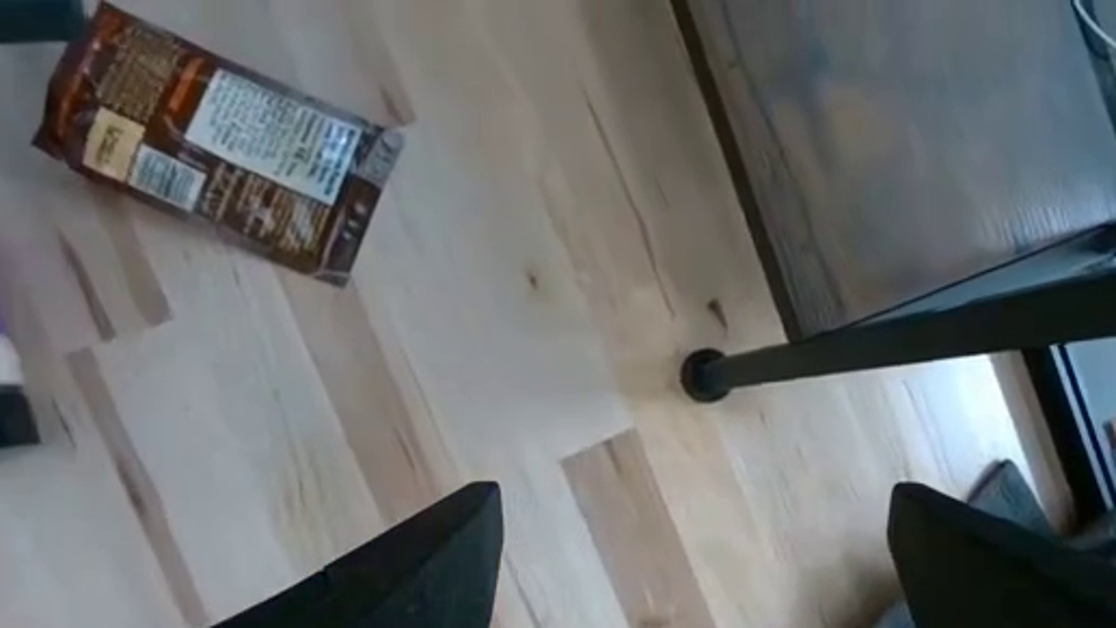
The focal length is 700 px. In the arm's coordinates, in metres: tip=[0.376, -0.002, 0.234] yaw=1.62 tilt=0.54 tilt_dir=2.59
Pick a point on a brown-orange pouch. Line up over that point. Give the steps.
Brown-orange pouch: at (223, 141)
Spot straight below the gripper: (492, 465)
Error right in the picture ≈ -0.122 m
Error up in the picture ≈ 0.142 m
Picture right, in the arm's axes = (cos(yaw), sin(yaw)) = (cos(1.62), sin(1.62)) = (-0.049, 0.999)
Picture up, in the arm's axes = (-sin(yaw), cos(yaw)) = (-0.999, -0.049)
Move = error right * picture right + error up * picture up = -0.122 * (-0.049, 0.999) + 0.142 * (-0.999, -0.049) = (-0.136, -0.129) m
Target = tip + move = (0.376, -0.002) + (-0.136, -0.129) = (0.240, -0.131) m
Distance to move = sqrt((-0.136)^2 + (-0.129)^2) = 0.187 m
Lined up already (within 0.02 m)? 0.187 >= 0.02, so no
